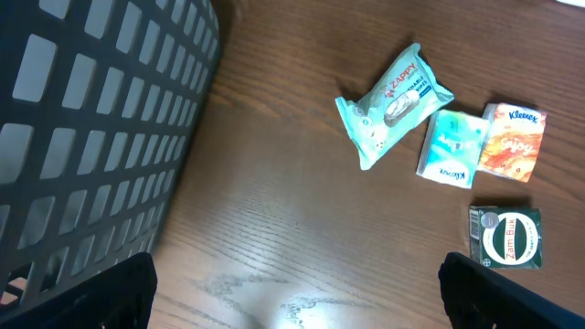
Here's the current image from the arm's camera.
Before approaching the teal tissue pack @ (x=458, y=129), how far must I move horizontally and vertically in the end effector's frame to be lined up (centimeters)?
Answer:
Right: 16.8 cm, down: 2.8 cm.
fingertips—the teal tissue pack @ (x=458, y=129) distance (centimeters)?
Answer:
27.6 cm.
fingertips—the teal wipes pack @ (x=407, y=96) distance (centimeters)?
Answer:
25.2 cm.
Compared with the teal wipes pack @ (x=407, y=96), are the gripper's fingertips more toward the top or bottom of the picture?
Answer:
Bottom.
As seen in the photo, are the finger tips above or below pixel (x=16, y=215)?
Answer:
Below.
